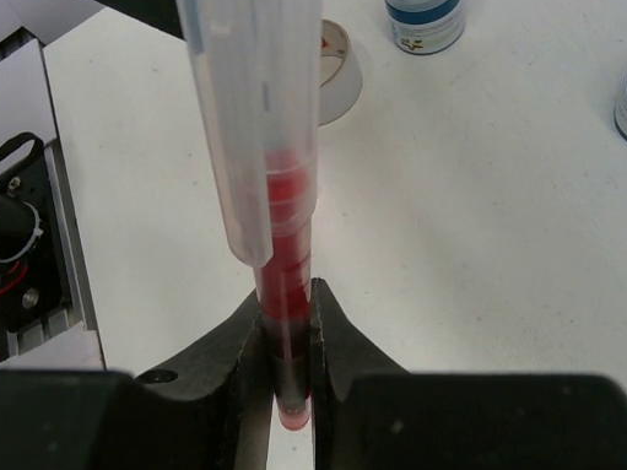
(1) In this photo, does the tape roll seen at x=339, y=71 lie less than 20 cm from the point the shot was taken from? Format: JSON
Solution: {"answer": false}
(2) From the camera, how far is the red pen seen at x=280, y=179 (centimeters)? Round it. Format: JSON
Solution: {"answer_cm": 6}
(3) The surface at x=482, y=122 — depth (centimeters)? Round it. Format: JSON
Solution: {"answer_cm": 39}
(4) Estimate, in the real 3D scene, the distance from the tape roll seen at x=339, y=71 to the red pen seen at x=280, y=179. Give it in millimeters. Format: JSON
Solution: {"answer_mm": 357}
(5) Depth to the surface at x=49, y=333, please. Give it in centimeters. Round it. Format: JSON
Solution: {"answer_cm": 45}
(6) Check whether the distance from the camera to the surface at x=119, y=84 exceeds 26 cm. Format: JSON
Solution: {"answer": true}
